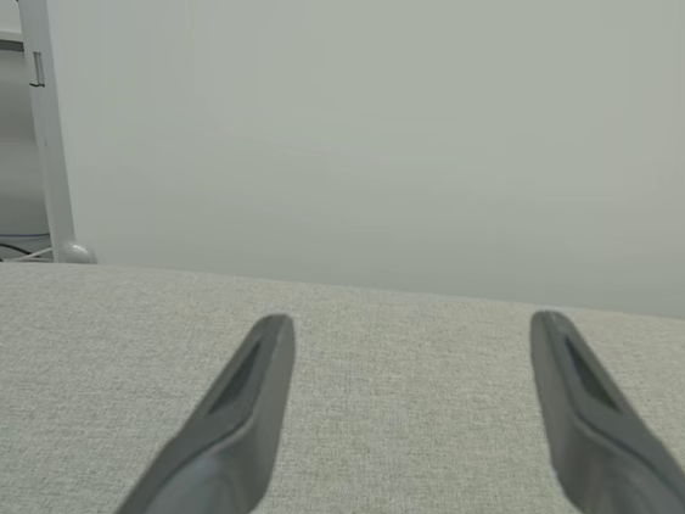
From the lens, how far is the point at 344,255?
2.128 ft

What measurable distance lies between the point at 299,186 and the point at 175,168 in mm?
128

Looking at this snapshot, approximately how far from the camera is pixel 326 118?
589 mm

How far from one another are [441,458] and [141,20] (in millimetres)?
489

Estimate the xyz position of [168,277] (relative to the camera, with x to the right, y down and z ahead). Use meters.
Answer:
(-0.121, 0.014, 0.424)

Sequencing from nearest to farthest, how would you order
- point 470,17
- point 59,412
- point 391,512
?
point 391,512 < point 59,412 < point 470,17

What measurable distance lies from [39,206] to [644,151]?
1.140m

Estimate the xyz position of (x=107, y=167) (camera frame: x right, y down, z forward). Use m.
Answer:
(-0.241, -0.092, 0.635)

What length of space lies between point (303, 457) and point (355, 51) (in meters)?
0.407

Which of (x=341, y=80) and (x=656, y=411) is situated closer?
(x=656, y=411)

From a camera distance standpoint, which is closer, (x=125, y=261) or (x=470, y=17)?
(x=470, y=17)

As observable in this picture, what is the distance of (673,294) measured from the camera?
627mm

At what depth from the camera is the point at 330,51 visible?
1.844ft

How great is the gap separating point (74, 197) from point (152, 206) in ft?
0.276

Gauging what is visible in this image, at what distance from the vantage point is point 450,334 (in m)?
0.375

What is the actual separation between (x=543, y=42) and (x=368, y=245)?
0.261 metres

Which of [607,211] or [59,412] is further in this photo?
[607,211]

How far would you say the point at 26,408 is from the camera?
28.3 cm

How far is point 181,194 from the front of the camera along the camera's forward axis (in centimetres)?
63.9

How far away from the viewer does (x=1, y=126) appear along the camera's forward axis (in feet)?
5.489

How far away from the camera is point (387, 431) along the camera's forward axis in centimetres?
28.3

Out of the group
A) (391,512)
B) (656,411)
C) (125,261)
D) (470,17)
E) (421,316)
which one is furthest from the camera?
(125,261)

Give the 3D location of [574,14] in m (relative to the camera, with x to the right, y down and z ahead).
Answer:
(0.207, -0.216, 0.525)
